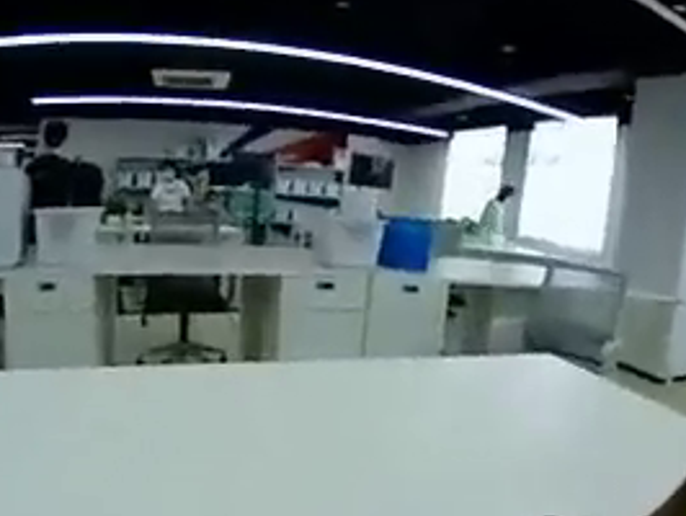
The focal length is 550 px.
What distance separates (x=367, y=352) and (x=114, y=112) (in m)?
5.35

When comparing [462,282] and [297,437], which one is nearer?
[297,437]

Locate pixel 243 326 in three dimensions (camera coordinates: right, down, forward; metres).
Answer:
(-0.557, 0.364, 2.994)

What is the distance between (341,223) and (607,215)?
379.8 cm

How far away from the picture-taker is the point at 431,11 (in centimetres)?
421.4

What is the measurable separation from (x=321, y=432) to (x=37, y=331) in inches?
70.12

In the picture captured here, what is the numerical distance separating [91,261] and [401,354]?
1500 mm

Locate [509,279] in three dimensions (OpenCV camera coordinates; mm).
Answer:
(925, 108, 2950)

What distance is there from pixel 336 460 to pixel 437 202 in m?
5.66

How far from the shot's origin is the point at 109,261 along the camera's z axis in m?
2.27

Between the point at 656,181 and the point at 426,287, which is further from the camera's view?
the point at 656,181

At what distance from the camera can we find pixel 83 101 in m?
5.98

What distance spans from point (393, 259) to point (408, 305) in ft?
1.02

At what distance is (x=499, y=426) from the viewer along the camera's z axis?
70.4 centimetres

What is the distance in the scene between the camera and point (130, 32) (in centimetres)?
443.6

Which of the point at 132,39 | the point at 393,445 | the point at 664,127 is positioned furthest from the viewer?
the point at 132,39

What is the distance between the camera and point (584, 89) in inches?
201.31

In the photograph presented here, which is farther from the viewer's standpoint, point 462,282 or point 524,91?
point 524,91

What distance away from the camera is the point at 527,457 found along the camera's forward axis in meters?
0.60

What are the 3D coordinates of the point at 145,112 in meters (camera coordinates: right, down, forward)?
(-2.485, -1.903, 6.378)

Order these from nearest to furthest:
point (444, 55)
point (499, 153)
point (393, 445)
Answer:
point (393, 445) < point (444, 55) < point (499, 153)

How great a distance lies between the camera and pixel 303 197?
5925mm

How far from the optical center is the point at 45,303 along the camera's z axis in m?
1.95
